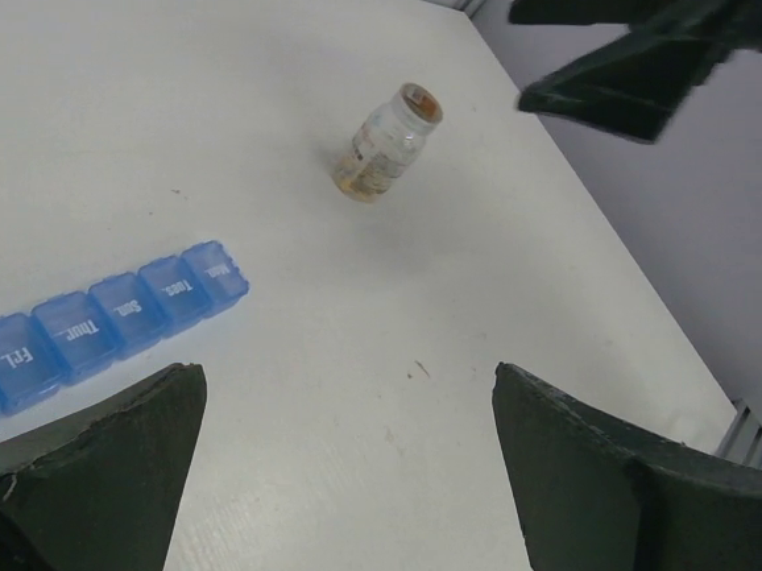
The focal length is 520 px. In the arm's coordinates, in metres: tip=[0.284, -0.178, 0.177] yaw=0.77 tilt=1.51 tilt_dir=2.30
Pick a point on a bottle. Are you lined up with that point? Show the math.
Bottle: at (389, 141)
Where the gripper would land if lowered straight down: (183, 501)
Gap right in the picture ≈ 0.086 m
Gap up in the picture ≈ 0.264 m
Picture right, in the arm's axes = (cos(yaw), sin(yaw)) = (cos(0.77), sin(0.77)) = (0.718, 0.696)
Picture up, in the arm's axes = (-sin(yaw), cos(yaw)) = (-0.696, 0.718)
Move = gap right · picture right + gap up · picture up = 0.086 · (0.718, 0.696) + 0.264 · (-0.696, 0.718) = (-0.122, 0.249) m
Target = tip + move = (0.284, -0.178) + (-0.122, 0.249) = (0.162, 0.071) m
Distance to move = √((-0.122)² + 0.249²) = 0.277 m
Lined up (within 0.02 m)? 0.277 ≥ 0.02, so no
